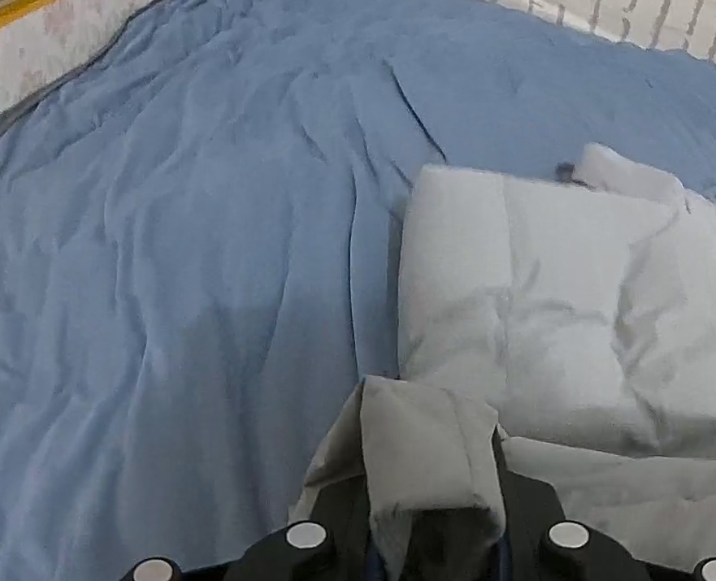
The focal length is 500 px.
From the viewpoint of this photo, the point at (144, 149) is 20 in away.
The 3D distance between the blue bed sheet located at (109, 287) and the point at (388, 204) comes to 10 in.
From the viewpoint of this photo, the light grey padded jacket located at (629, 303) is 10 in away.
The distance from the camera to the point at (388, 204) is 17 in.
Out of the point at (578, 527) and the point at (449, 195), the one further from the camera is the point at (449, 195).
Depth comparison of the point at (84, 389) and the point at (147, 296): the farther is the point at (147, 296).
